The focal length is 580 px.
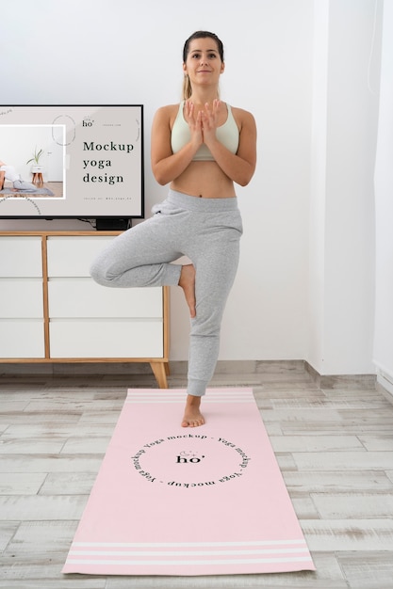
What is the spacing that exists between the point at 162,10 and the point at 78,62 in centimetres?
52

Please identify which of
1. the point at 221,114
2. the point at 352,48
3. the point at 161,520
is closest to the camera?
the point at 161,520

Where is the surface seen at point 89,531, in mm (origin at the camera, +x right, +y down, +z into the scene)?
(-284, 627, 1542)

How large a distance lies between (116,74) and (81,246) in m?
0.99

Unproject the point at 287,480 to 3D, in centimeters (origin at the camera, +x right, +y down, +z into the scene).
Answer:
(29, 60, 187)

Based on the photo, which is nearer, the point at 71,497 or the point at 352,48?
the point at 71,497

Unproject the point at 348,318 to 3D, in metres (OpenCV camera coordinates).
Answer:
(0.77, 0.12, 2.95)

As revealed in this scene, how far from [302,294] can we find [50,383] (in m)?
1.46

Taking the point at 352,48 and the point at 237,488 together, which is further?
the point at 352,48

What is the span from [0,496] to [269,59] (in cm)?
249

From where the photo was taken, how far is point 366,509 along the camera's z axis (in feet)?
5.51

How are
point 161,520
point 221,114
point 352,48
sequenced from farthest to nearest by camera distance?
1. point 352,48
2. point 221,114
3. point 161,520

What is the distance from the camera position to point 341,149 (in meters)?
2.87

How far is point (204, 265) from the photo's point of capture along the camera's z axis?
2.21 metres

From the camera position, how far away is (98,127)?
116 inches

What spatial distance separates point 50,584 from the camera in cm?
133

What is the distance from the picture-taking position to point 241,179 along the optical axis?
223cm

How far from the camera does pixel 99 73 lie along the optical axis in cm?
312

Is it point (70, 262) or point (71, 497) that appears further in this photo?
point (70, 262)

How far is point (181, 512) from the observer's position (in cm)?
164

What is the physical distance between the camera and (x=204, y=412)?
251 cm

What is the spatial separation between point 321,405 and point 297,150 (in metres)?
1.39

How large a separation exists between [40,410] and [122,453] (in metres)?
0.69
